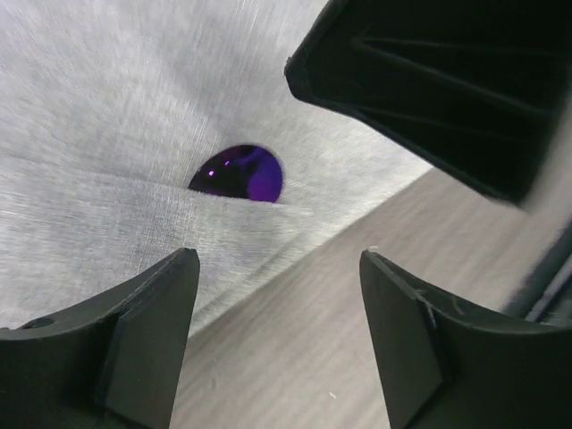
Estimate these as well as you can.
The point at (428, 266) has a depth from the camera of 238 mm.
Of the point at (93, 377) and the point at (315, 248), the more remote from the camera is the point at (315, 248).
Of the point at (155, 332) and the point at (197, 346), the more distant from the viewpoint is the point at (197, 346).
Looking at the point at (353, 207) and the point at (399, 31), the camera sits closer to the point at (399, 31).
